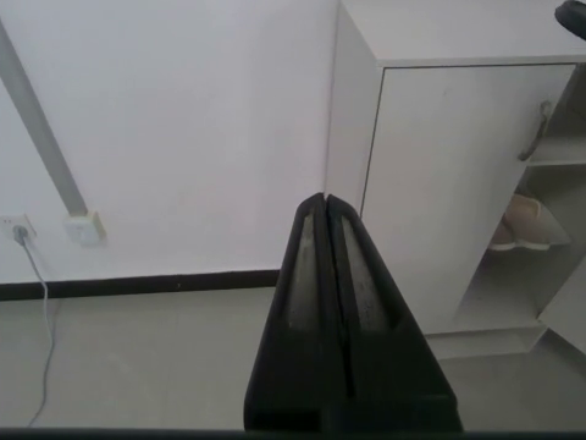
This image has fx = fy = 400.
Input: What is the distance between the camera and the handle near (538, 133)?
(a) 0.587 m
(b) 0.401 m
Output: a
Input: What is the distance between the camera and the point at (76, 263)?
(a) 2.260 m
(b) 8.974 m
(c) 1.134 m
(d) 4.504 m
Output: c
Input: What is the distance between the camera and the point at (206, 230)?
(a) 0.710 m
(b) 1.089 m
(c) 0.463 m
Output: b
Input: What is the distance between the camera and the point at (267, 284)?
(a) 1.237 m
(b) 0.662 m
(c) 2.312 m
(d) 4.322 m
Output: a
